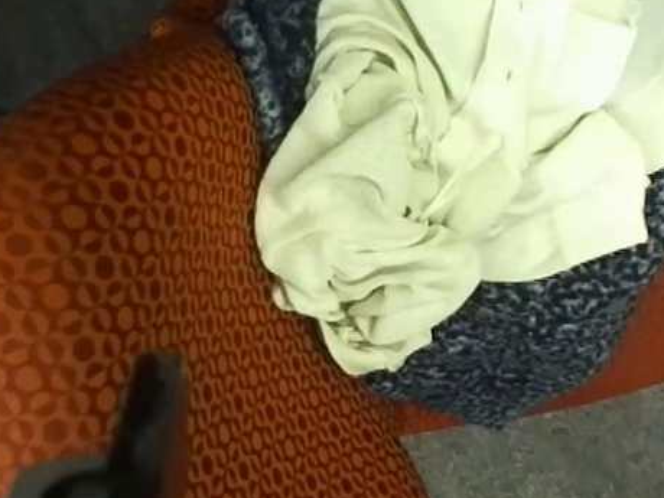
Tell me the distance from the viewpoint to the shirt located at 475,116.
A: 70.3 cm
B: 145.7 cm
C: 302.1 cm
A

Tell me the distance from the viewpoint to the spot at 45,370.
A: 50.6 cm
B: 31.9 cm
A

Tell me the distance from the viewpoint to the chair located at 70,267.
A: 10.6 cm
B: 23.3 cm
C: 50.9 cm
C

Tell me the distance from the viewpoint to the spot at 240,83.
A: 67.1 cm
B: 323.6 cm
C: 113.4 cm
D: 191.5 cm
A

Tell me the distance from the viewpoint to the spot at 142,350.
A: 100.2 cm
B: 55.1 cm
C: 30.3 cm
B

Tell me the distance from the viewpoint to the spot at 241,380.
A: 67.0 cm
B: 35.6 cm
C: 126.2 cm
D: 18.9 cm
A

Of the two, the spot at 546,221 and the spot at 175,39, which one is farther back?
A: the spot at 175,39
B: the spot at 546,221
B

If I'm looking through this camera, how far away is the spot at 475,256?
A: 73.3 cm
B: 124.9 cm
A

